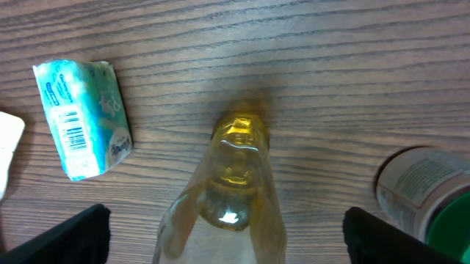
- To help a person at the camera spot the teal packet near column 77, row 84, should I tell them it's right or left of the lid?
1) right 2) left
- 2)
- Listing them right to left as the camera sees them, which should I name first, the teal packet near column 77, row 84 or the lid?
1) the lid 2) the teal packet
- 1)
